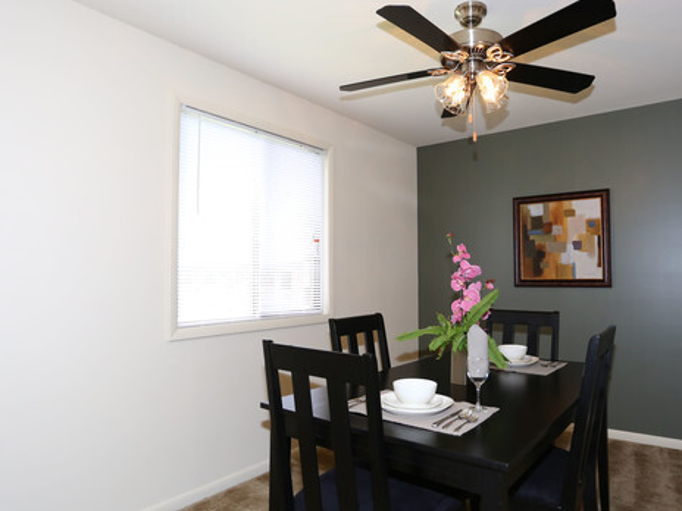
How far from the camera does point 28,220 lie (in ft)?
7.10

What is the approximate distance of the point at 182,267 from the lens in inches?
108

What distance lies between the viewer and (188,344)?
9.00 feet

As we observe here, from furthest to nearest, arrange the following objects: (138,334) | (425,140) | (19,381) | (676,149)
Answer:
(425,140) > (676,149) > (138,334) > (19,381)

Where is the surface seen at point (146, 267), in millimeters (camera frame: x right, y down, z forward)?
(-998, 65, 2569)

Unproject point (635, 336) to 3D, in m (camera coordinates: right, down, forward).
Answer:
(2.19, 0.61, 3.41)

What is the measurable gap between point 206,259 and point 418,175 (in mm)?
2531

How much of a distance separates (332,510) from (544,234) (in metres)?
3.03

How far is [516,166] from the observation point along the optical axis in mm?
4042

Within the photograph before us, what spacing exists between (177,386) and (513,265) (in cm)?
278

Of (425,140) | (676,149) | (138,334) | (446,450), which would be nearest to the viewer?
(446,450)

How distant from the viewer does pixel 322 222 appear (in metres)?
3.62

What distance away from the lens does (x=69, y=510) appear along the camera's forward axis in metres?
2.22

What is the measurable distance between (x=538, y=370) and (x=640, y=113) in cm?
237

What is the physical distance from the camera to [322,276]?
359cm

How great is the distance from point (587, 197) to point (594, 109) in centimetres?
67

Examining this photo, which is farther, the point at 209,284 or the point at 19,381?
the point at 209,284

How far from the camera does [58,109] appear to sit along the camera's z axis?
89.4 inches

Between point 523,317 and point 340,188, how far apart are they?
67.9 inches

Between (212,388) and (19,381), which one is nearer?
(19,381)

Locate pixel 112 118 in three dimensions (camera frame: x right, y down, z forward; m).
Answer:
(-1.11, -0.67, 2.46)

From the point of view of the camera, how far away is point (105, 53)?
2.44 meters
